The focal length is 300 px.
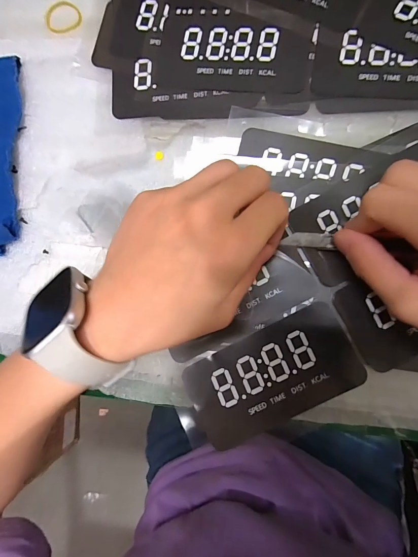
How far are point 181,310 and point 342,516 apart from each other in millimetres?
314

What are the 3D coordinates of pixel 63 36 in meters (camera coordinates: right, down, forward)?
(-0.118, -0.196, 0.240)

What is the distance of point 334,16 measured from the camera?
21.1 centimetres

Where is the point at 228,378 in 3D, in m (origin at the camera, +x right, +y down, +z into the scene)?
(0.013, 0.069, 0.203)

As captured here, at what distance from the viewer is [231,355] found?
0.206 metres

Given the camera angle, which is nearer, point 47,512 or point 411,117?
point 411,117

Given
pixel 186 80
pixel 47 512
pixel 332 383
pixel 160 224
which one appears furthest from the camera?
pixel 47 512

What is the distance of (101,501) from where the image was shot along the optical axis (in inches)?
39.87

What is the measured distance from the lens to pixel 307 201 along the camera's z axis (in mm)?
209

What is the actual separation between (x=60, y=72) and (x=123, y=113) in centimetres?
6.6

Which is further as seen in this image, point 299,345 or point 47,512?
point 47,512

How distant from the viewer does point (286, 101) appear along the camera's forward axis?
0.213 m

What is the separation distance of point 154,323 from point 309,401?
0.394ft

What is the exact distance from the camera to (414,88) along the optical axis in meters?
0.202

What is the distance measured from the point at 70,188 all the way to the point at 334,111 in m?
0.205

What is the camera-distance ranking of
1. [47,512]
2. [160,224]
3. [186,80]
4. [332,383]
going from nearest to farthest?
[160,224] → [332,383] → [186,80] → [47,512]

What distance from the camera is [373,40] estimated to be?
206mm

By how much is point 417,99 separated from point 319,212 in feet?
0.331

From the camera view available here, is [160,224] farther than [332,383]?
No

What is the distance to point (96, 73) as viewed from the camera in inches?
9.12

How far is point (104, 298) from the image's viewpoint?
0.154 metres

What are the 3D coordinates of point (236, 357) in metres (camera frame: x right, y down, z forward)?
(0.019, 0.054, 0.205)

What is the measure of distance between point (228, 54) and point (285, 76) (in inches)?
1.83
